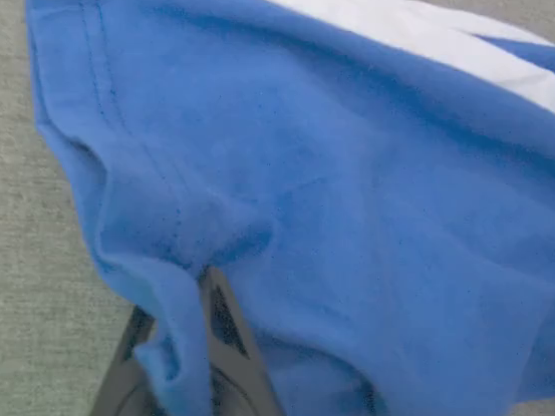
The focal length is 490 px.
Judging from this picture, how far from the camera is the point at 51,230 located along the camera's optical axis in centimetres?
12.6

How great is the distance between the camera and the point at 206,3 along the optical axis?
15.3 centimetres

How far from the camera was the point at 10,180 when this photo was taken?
4.92 inches

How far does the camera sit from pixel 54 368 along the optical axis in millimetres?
116

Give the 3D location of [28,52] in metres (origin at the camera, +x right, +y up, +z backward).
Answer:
(-0.075, 0.047, -0.141)

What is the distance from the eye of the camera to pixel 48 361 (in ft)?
0.381

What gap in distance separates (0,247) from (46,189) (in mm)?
20

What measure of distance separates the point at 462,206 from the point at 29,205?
0.139 meters

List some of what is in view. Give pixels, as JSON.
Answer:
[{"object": "blue fabric", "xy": [419, 215]}]

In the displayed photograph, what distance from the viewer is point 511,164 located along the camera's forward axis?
193 mm

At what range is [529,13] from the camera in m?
0.283

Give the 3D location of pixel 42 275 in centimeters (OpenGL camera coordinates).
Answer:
(-6.1, -1.7, -12.1)

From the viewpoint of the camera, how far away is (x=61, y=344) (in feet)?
0.389
